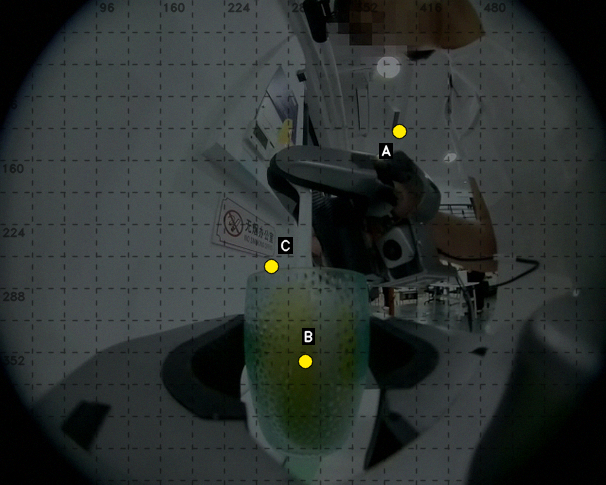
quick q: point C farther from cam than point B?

yes

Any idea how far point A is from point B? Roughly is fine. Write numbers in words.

five hundred seventy-four centimetres

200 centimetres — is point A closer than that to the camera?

no

